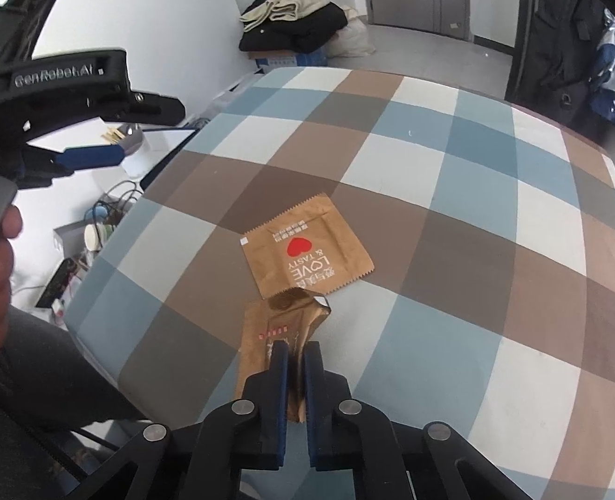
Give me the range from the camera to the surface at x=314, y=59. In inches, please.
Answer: 46.0 inches
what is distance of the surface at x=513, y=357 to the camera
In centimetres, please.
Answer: 11.1 centimetres
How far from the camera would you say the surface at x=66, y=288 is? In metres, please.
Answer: 0.713 metres
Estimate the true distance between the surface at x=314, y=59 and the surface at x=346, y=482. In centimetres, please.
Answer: 148.4 centimetres
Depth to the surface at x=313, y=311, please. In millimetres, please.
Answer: 122 millimetres
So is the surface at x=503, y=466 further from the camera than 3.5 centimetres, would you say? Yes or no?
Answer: yes
